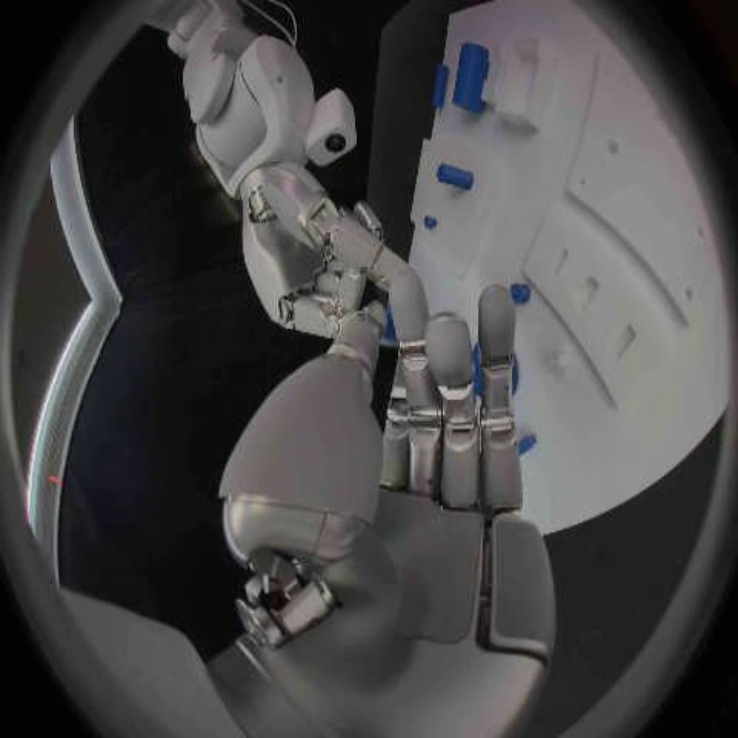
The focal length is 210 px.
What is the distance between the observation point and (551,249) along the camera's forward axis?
0.09 metres

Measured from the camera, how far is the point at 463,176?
123 millimetres
